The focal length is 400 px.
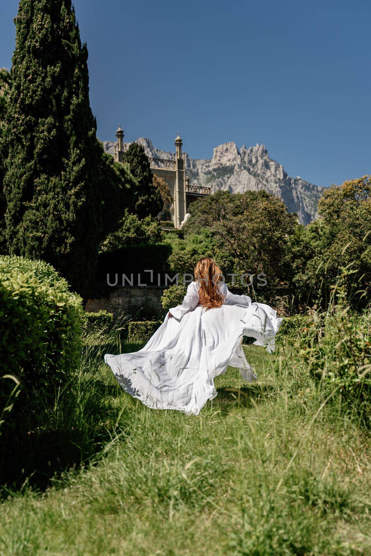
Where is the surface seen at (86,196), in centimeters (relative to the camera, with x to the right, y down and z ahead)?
(-229, -189, 940)

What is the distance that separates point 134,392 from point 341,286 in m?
2.17

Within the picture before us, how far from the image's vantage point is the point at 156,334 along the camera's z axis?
5.19 meters

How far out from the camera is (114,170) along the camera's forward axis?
12.7 m

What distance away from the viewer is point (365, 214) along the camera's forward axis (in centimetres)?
1444

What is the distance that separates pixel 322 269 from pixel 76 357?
9.80 m

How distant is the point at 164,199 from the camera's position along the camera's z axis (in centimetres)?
3941

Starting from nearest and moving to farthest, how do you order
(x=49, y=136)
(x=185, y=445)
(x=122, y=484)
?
(x=122, y=484) → (x=185, y=445) → (x=49, y=136)

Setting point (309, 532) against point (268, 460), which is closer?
point (309, 532)

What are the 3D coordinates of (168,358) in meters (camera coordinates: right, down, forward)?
(-0.19, 0.92, 4.61)

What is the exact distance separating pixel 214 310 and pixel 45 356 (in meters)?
2.21

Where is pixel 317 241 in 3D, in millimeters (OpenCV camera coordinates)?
(4374, -1203, 13391)

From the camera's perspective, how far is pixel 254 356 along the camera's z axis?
8219 millimetres

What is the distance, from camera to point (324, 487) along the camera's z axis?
7.34ft

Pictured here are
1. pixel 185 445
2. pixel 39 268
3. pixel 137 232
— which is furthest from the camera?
pixel 137 232

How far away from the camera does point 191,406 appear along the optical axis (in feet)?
13.1

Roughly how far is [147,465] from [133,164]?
82.5ft

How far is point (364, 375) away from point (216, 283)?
104 inches

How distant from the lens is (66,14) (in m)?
9.54

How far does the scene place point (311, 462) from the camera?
245 centimetres

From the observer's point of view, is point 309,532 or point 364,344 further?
point 364,344

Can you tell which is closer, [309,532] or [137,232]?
[309,532]

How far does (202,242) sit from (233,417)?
1064 centimetres
